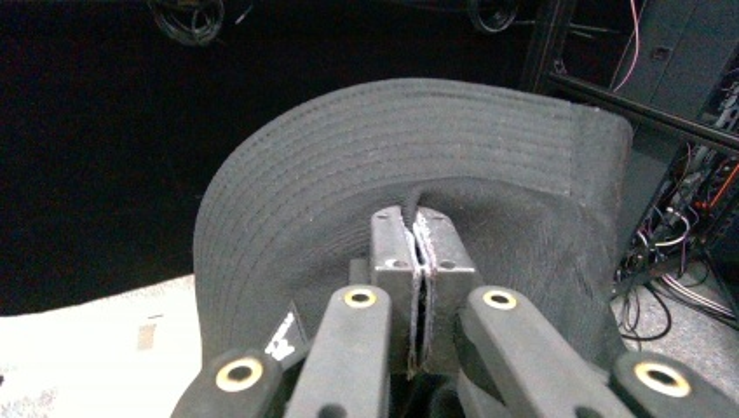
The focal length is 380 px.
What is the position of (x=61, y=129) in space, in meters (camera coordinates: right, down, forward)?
(-0.722, -0.186, 0.883)

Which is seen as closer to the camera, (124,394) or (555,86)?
(124,394)

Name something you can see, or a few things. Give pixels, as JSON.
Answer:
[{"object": "black fabric", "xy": [419, 197]}, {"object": "stitched brim", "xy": [384, 131]}]

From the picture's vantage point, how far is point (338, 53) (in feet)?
3.46

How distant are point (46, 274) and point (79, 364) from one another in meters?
0.81

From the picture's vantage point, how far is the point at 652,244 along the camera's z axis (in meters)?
1.35

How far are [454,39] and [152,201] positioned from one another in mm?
1013

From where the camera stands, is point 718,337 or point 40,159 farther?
point 718,337

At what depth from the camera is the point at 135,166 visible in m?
0.99

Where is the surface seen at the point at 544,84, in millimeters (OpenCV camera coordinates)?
(583, -413, 1252)

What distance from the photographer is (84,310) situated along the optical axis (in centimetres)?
111.6

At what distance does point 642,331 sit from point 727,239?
573 mm

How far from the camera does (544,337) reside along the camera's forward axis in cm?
6.0

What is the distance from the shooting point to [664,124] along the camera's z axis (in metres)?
1.03

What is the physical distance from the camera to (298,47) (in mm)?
1004

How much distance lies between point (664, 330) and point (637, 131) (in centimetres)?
73.1

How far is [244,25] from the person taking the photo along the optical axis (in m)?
0.92

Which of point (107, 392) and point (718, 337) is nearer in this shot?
point (107, 392)
